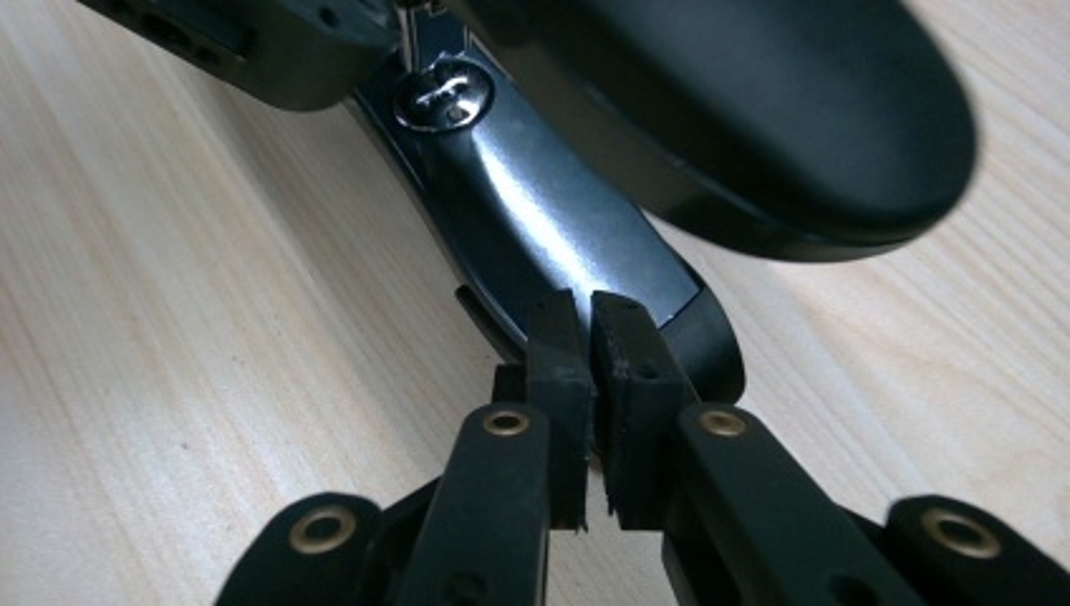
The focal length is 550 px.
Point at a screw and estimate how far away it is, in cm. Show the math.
Location: (435, 94)
Edges: (394, 95), (490, 95)
Apparent span = 490 - 394 = 96 px
Physical span ≈ 2.5 cm
Depth = focal length × physical span / apparent span = 550 × 2.5 / 96 = 14.3 cm
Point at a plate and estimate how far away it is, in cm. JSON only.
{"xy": [543, 215], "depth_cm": 13.4}
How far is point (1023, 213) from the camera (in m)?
0.17
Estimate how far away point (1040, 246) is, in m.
0.17
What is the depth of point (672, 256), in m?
0.13
